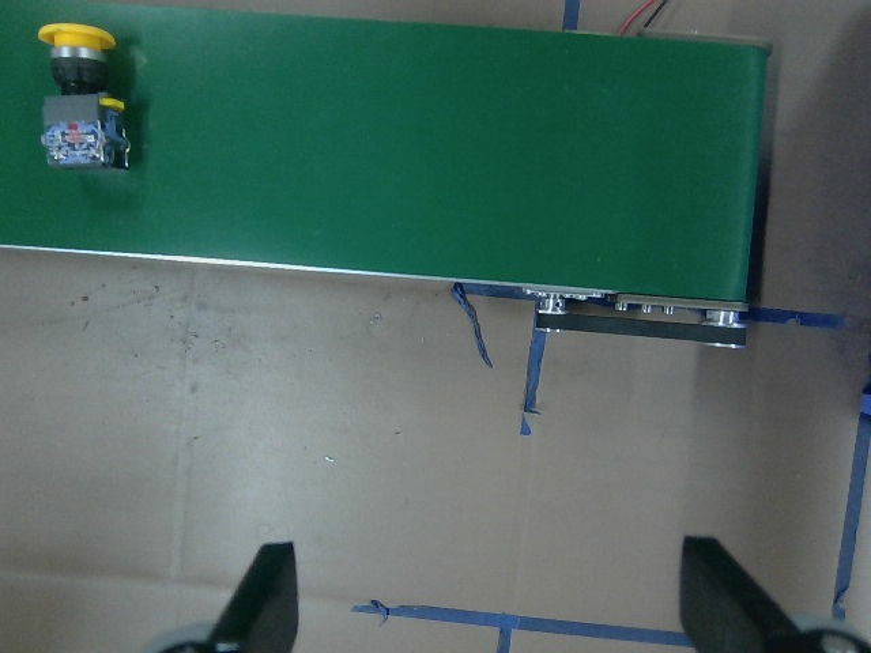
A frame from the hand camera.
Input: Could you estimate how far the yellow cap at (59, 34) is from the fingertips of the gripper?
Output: That's about 38.5 centimeters.
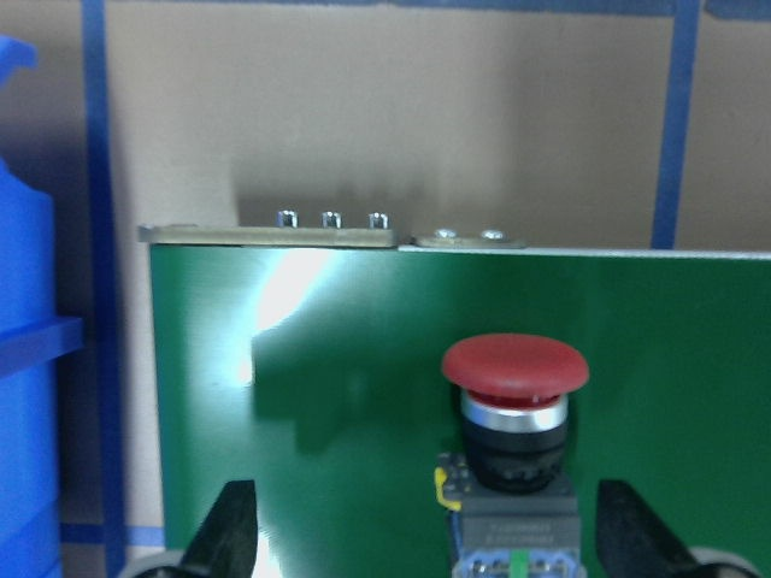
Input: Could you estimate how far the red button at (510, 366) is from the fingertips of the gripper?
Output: That's about 4.3 centimeters.
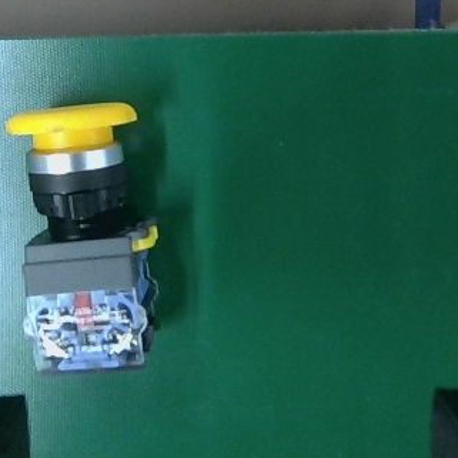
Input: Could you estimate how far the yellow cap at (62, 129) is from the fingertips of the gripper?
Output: That's about 9.0 centimeters.
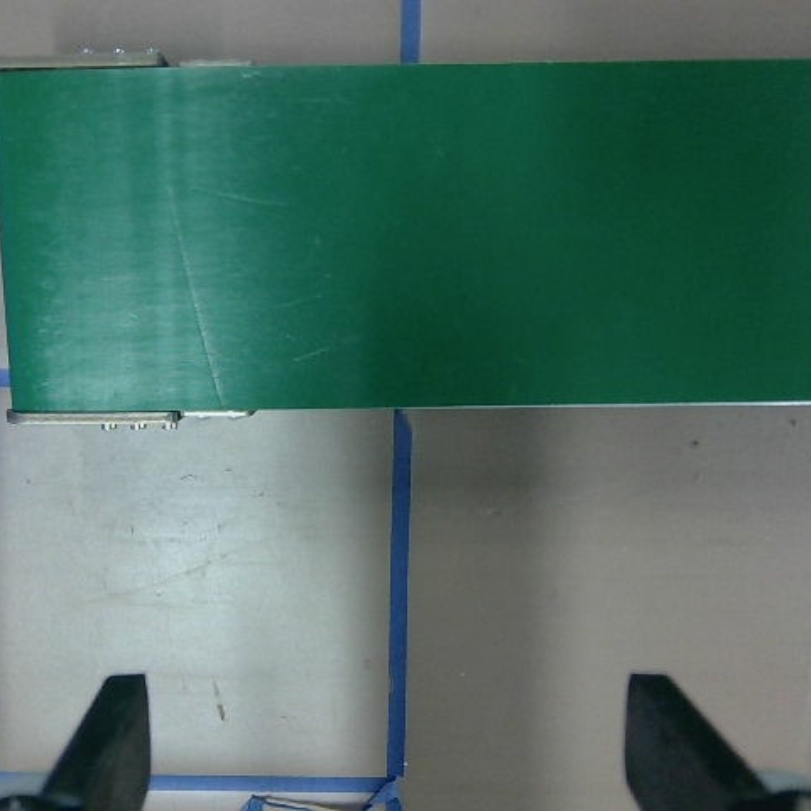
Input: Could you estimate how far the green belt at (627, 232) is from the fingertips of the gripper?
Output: That's about 26.3 centimeters.
